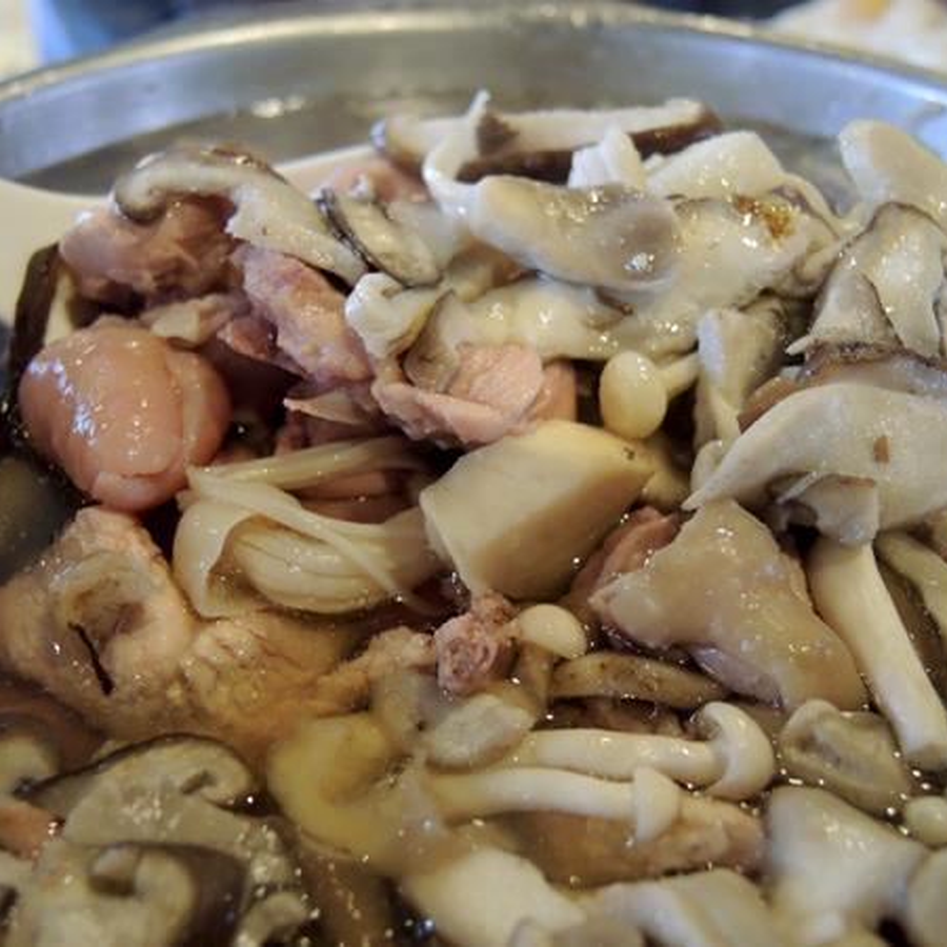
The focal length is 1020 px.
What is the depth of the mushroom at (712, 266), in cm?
25.6
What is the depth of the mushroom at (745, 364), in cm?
23.6
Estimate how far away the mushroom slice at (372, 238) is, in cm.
25.2
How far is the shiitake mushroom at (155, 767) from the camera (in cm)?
17.2
